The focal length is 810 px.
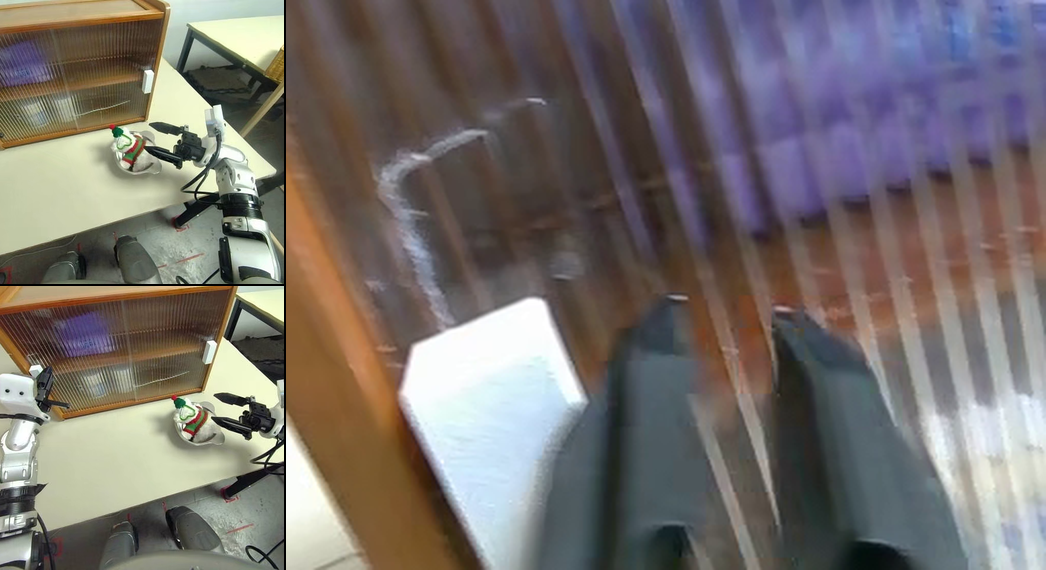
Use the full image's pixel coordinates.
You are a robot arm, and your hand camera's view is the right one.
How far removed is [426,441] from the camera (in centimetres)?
9.2

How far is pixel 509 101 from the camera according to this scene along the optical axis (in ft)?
0.398

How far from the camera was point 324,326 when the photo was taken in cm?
9.5

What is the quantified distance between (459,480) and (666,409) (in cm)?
2.7

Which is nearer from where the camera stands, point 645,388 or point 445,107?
point 645,388

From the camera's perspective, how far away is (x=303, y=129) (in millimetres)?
105

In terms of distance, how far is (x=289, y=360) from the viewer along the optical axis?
0.309 feet

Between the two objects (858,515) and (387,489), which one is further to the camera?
(387,489)

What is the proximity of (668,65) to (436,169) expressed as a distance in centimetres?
4.0

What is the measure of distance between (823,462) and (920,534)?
0.038ft

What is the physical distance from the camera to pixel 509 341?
95 millimetres

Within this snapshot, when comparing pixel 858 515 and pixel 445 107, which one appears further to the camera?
pixel 445 107

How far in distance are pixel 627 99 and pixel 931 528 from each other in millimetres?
81

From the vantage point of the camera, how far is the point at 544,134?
0.408 ft

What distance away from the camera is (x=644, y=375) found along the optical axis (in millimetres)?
90

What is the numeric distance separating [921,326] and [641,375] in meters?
0.078

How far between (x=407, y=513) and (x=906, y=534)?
0.200 feet

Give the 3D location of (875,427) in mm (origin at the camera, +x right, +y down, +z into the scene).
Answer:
(21, 14, 82)

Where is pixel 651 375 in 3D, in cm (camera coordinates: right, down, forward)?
(-0.2, 1.0, 9.0)

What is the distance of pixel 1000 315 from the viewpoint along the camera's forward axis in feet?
0.505

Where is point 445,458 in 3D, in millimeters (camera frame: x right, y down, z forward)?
(-25, 20, 93)
